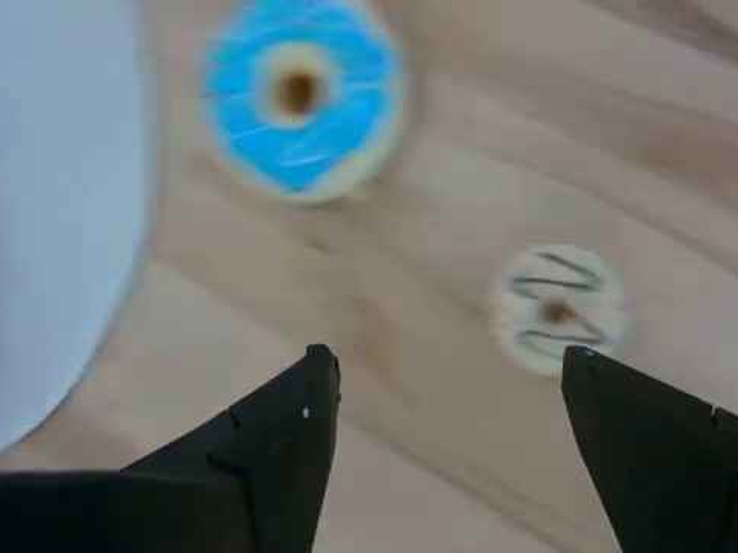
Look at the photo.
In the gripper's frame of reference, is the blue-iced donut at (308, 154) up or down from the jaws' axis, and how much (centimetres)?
Up: 3.5cm.
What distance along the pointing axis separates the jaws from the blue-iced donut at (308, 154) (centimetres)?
9.3cm.
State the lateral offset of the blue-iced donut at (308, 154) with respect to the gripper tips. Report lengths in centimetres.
Left: 4.6cm.
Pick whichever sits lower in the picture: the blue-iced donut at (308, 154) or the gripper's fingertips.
The gripper's fingertips.
